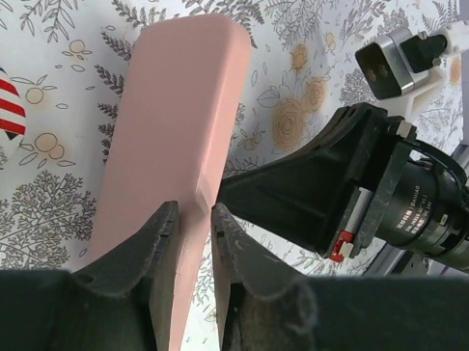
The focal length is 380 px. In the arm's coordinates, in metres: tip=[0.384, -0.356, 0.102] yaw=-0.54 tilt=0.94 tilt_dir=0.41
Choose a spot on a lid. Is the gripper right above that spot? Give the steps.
Lid: at (178, 110)
Spot straight below the gripper: (183, 206)
Error right in the image ≈ 0.007 m
Error up in the image ≈ 0.039 m
Image right, in the arm's axes = (cos(yaw), sin(yaw)) = (cos(-0.54), sin(-0.54)) = (0.858, -0.514)
Image up, in the arm's axes = (-sin(yaw), cos(yaw)) = (0.514, 0.858)
Move = error right × image right + error up × image up = 0.007 × (0.858, -0.514) + 0.039 × (0.514, 0.858) = (0.026, 0.030) m
Goal = tip + move = (0.384, -0.356) + (0.026, 0.030) = (0.410, -0.326) m
Length of the move = √(0.026² + 0.030²) = 0.040 m
Lined up (within 0.02 m)? 0.040 ≥ 0.02, so no
